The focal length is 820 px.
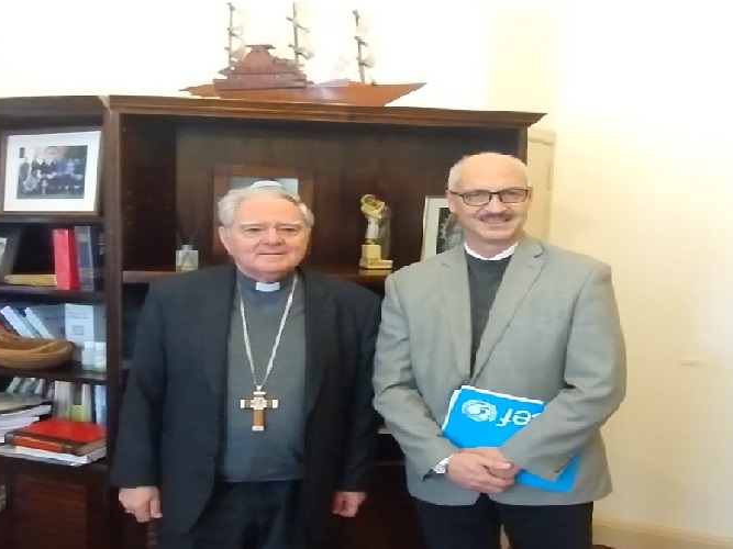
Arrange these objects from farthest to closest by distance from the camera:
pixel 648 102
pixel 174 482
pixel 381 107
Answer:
pixel 648 102, pixel 381 107, pixel 174 482

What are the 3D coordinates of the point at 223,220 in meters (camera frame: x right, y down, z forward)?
(-0.35, -0.14, 2.01)

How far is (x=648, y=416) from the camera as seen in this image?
9.95 ft

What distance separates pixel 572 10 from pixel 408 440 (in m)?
1.85

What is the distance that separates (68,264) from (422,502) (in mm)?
1298

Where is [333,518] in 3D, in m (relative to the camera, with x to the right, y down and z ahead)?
(-0.09, 0.66, 2.21)

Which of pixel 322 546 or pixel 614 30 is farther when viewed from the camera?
pixel 614 30

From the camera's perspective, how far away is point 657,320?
2.99 m

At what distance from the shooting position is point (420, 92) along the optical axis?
2.88 meters

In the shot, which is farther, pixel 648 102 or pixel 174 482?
pixel 648 102

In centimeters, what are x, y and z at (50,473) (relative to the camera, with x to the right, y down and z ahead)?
(-97, 61, 247)

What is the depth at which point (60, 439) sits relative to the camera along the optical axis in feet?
8.02

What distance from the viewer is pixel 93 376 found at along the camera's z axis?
8.07 ft

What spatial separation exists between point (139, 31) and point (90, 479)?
1.65 metres

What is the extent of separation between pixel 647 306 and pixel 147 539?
1.89 m

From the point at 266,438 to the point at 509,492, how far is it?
1.90 feet

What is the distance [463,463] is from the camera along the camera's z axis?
1.84 metres

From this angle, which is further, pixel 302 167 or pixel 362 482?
pixel 302 167

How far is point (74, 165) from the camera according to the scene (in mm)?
2479

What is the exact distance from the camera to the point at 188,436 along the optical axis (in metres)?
1.95

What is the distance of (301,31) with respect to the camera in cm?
290

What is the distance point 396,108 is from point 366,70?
570mm

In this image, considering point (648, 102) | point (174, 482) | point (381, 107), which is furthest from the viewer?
point (648, 102)
